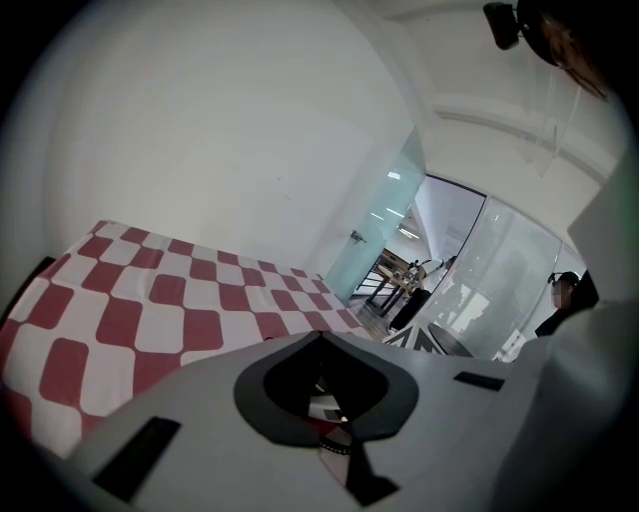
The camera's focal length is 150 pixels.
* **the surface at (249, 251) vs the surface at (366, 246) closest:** surface at (249, 251)
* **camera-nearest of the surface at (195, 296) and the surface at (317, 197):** surface at (195, 296)
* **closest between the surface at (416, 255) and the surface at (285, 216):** surface at (285, 216)
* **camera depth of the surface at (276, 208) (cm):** 100.4
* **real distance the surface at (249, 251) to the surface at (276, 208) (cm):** 37.0
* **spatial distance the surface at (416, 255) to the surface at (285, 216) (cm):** 281.8
